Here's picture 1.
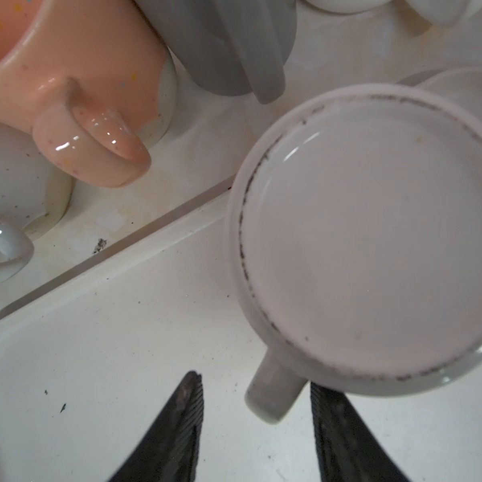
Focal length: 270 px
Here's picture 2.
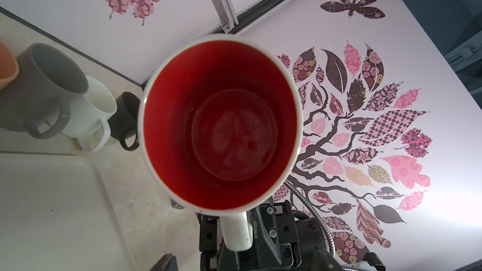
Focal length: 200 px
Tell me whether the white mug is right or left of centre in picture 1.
right
